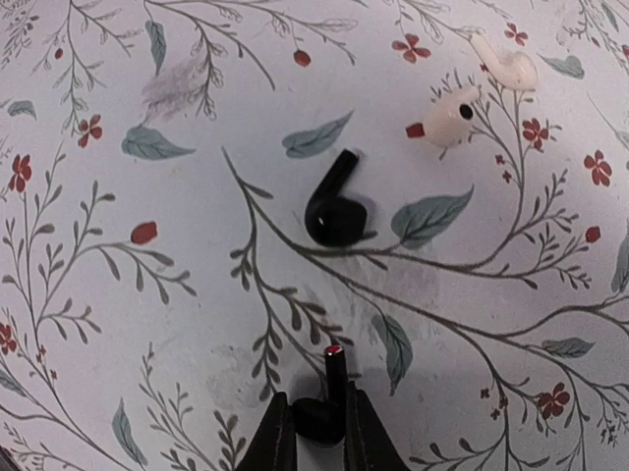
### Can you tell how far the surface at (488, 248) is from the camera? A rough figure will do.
4 inches

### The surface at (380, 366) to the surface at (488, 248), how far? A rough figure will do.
2 inches

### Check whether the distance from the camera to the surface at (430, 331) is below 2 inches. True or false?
false

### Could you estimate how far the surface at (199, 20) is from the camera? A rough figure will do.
5 inches

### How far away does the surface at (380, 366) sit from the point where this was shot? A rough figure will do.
4 inches

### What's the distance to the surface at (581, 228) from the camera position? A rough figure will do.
4 inches

